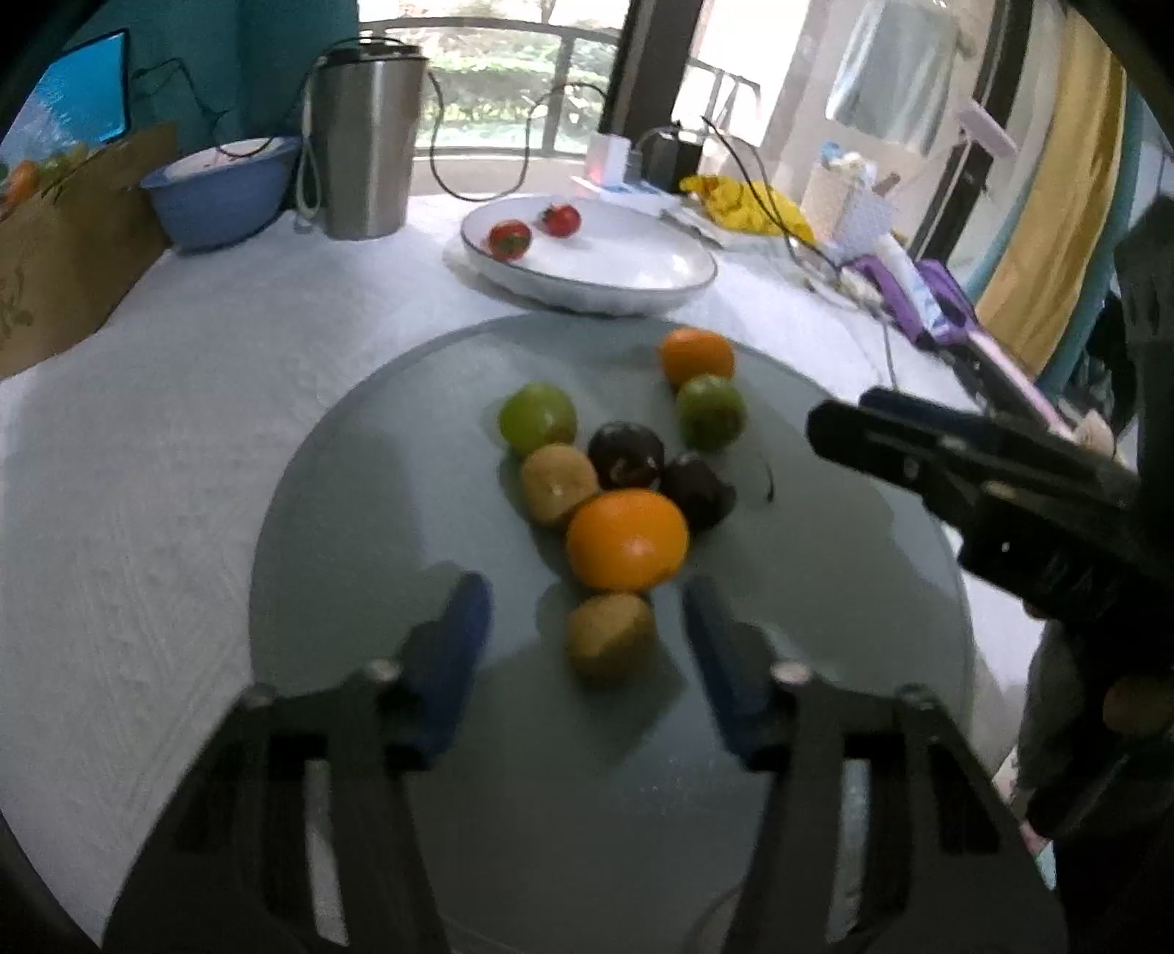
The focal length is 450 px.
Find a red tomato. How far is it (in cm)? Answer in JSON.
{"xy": [511, 236], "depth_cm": 26.2}
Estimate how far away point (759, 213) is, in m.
0.37
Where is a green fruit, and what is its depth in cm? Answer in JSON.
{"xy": [540, 415], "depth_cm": 15.5}
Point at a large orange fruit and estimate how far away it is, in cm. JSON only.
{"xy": [625, 538], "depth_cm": 12.2}
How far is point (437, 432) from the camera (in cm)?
17.2
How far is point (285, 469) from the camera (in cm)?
14.5
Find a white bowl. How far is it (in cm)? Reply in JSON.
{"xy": [625, 263], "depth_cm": 30.6}
